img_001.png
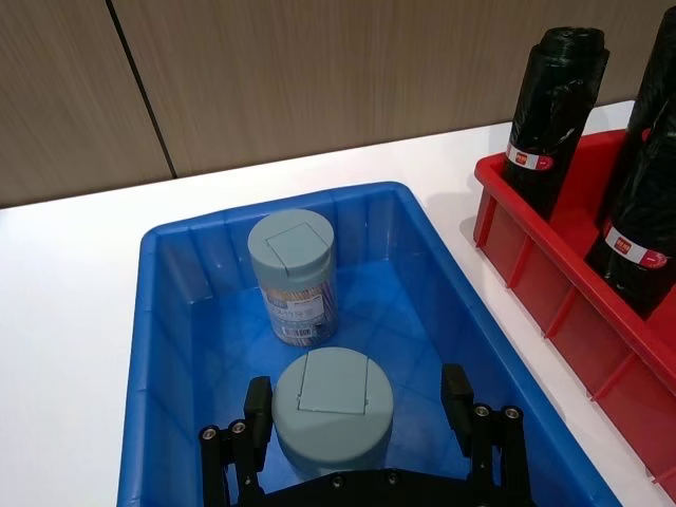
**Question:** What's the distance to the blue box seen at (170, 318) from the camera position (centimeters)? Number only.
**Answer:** 23

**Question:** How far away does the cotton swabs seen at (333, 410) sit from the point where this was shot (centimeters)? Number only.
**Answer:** 16

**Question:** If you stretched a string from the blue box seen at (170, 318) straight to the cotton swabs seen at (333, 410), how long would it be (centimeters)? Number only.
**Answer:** 12

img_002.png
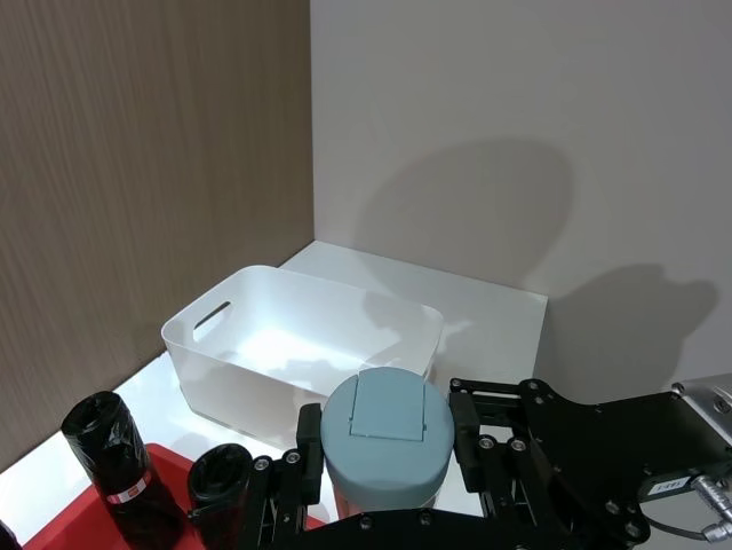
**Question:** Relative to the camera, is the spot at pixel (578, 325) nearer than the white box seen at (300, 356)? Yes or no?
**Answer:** No.

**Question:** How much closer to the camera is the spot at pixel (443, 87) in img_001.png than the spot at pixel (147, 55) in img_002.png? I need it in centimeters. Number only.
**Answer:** 7

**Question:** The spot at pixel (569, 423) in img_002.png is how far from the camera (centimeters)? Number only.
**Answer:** 22

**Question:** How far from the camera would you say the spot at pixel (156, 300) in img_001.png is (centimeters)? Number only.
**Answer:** 22

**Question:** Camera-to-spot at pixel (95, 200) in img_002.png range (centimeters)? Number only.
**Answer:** 49

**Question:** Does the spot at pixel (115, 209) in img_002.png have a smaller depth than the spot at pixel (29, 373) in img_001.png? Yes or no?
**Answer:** No.

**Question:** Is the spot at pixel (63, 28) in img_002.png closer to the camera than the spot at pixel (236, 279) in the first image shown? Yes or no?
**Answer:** No.

